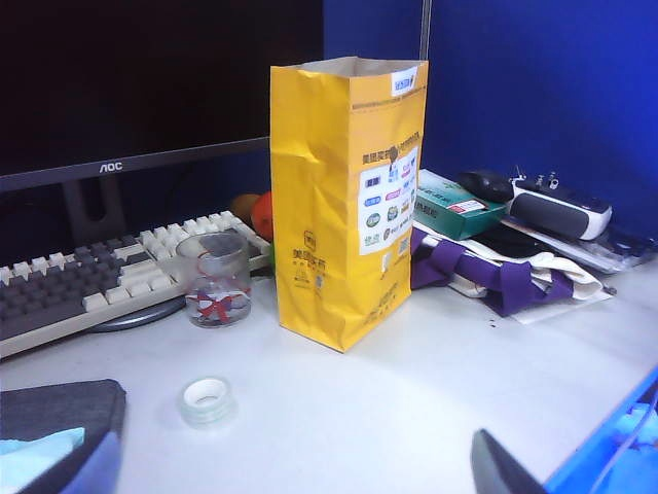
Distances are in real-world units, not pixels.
Please compute the straight-line distance between the spot at [451, 403] and the spot at [419, 325].
~5.0 inches.
Please compute the straight-line distance between the spot at [491, 421] and the bag at [345, 205].
~8.9 inches.
Please compute the straight-line distance between the spot at [209, 414] and the tape at [207, 399].
~1.0 inches.
Please compute the straight-line distance between the spot at [319, 425] and the spot at [605, 252].
~18.7 inches.
